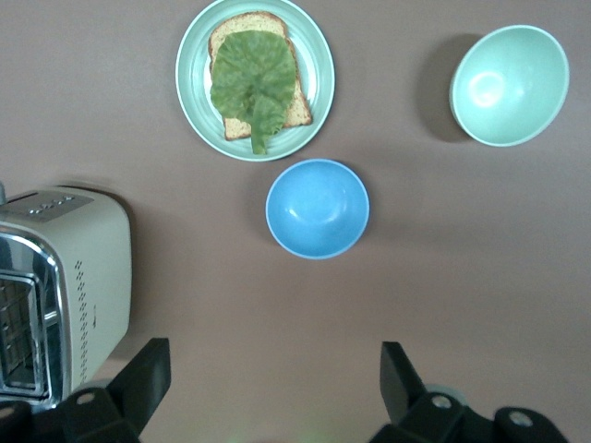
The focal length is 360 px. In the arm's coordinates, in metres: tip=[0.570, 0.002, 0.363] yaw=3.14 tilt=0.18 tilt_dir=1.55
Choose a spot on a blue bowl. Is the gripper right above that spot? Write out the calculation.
Blue bowl: pixel (317, 200)
Spot straight below the gripper: (291, 202)
Offset right in the image ≈ 0.037 m
Offset up in the image ≈ 0.000 m
Image right, in the arm's axes = (cos(yaw), sin(yaw)) = (cos(3.14), sin(3.14)) = (-1.000, 0.002)
Image up, in the arm's axes = (-sin(yaw), cos(yaw)) = (-0.002, -1.000)
Move = offset right × image right + offset up × image up = 0.037 × (-1.000, 0.002) + 0.000 × (-0.002, -1.000) = (-0.037, 0.000) m
Goal = tip + move = (0.570, 0.002) + (-0.037, 0.000) = (0.533, 0.002) m
Length of the move = √((-0.037)² + 0.000²) = 0.037 m
Lined up (within 0.02 m)? 0.037 ≥ 0.02, so no
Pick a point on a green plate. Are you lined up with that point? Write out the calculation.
Green plate: pixel (312, 51)
Spot straight below the gripper: (291, 202)
Offset right in the image ≈ 0.032 m
Offset up in the image ≈ 0.195 m
Image right, in the arm's axes = (cos(yaw), sin(yaw)) = (cos(3.14), sin(3.14)) = (-1.000, 0.002)
Image up, in the arm's axes = (-sin(yaw), cos(yaw)) = (-0.002, -1.000)
Move = offset right × image right + offset up × image up = 0.032 × (-1.000, 0.002) + 0.195 × (-0.002, -1.000) = (-0.032, -0.195) m
Goal = tip + move = (0.570, 0.002) + (-0.032, -0.195) = (0.538, -0.193) m
Length of the move = √((-0.032)² + (-0.195)²) = 0.198 m
Lined up (within 0.02 m)? 0.198 ≥ 0.02, so no
